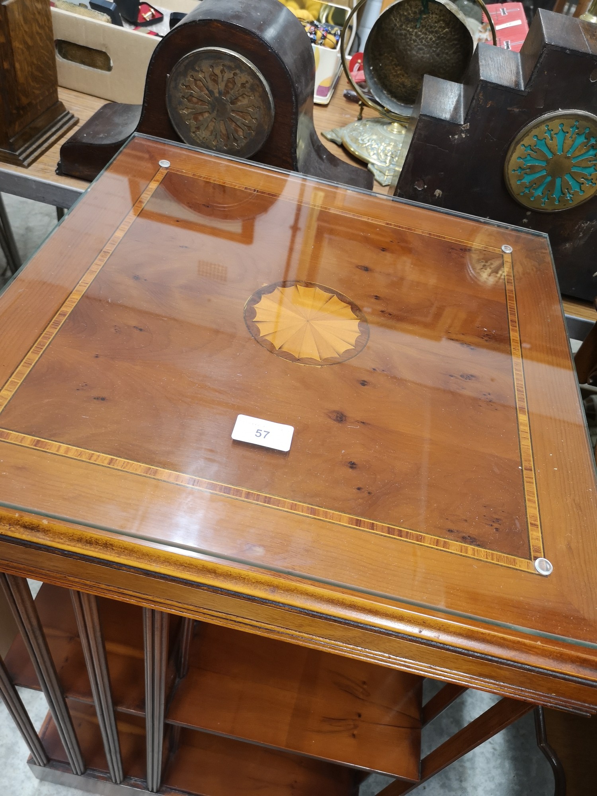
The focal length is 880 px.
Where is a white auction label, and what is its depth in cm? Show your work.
Pixel: (262, 432)
Opposite edges: (234, 426), (291, 439)
Size in pixels = √((291 − 234)² + (439 − 426)²) = 58 px
Actual size ≈ 4.2 cm
Distance = focal length × actual size / size in pixels = 880 × 4.2 / 58 = 63.7 cm
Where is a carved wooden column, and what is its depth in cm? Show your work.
Pixel: (98, 676)
Opposite edges: (82, 592), (118, 781)
Size in pixels = √((118 − 82)² + (781 − 592)²) = 192 px
Actual size ≈ 15.1 cm
Distance = focal length × actual size / size in pixels = 880 × 15.1 / 192 = 69.2 cm
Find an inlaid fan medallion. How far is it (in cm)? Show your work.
Pixel: (306, 322)
Opposite edges: (244, 308), (367, 338)
Size in pixels = √((367 − 244)² + (338 − 308)²) = 127 px
Actual size ≈ 10.6 cm
Distance = focal length × actual size / size in pixels = 880 × 10.6 / 127 = 73.4 cm
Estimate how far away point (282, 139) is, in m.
0.918
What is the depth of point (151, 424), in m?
0.619
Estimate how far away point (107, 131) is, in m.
1.012
